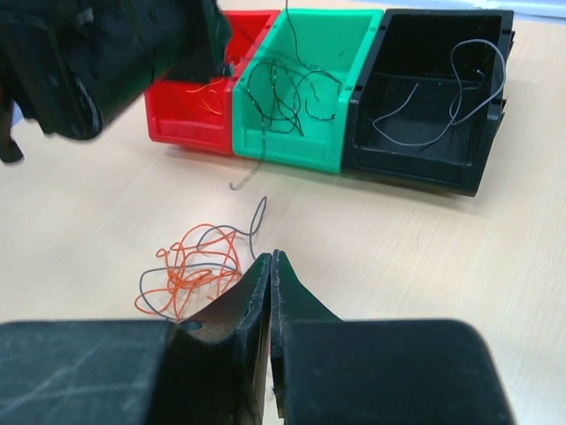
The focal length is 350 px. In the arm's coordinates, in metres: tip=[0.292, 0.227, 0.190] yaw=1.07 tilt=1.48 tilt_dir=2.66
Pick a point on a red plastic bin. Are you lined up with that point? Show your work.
Red plastic bin: at (178, 110)
Spot straight below the gripper: (326, 352)
Error right in the picture: about -0.158 m
Error up in the picture: about 0.289 m
Picture right, in the arm's axes = (cos(yaw), sin(yaw)) = (cos(1.07), sin(1.07)) = (0.480, 0.877)
Picture up, in the arm's axes = (-sin(yaw), cos(yaw)) = (-0.877, 0.480)
Move = error right * picture right + error up * picture up = -0.158 * (0.480, 0.877) + 0.289 * (-0.877, 0.480) = (-0.329, 0.000) m
Goal = tip + move = (0.292, 0.227) + (-0.329, 0.000) = (-0.037, 0.227) m
Length of the move = sqrt((-0.329)^2 + 0.000^2) = 0.329 m
Lined up (within 0.02 m)? 0.329 >= 0.02, so no
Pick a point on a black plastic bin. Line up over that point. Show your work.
Black plastic bin: at (416, 42)
Spot straight below the gripper: (326, 352)
Error right in the picture: about 0.128 m
Error up in the picture: about 0.293 m
Picture right, in the arm's axes = (cos(yaw), sin(yaw)) = (cos(1.07), sin(1.07)) = (0.480, 0.877)
Picture up, in the arm's axes = (-sin(yaw), cos(yaw)) = (-0.877, 0.480)
Move = error right * picture right + error up * picture up = 0.128 * (0.480, 0.877) + 0.293 * (-0.877, 0.480) = (-0.196, 0.253) m
Goal = tip + move = (0.292, 0.227) + (-0.196, 0.253) = (0.096, 0.480) m
Length of the move = sqrt((-0.196)^2 + 0.253^2) = 0.320 m
Lined up before moving (within 0.02 m)? 0.320 >= 0.02, so no
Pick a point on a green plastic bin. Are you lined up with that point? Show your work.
Green plastic bin: at (334, 39)
Spot straight below the gripper: (326, 352)
Error right in the picture: about 0.045 m
Error up in the picture: about 0.331 m
Picture right, in the arm's axes = (cos(yaw), sin(yaw)) = (cos(1.07), sin(1.07)) = (0.480, 0.877)
Picture up, in the arm's axes = (-sin(yaw), cos(yaw)) = (-0.877, 0.480)
Move = error right * picture right + error up * picture up = 0.045 * (0.480, 0.877) + 0.331 * (-0.877, 0.480) = (-0.269, 0.198) m
Goal = tip + move = (0.292, 0.227) + (-0.269, 0.198) = (0.023, 0.425) m
Length of the move = sqrt((-0.269)^2 + 0.198^2) = 0.334 m
Lined up (within 0.02 m)? 0.334 >= 0.02, so no
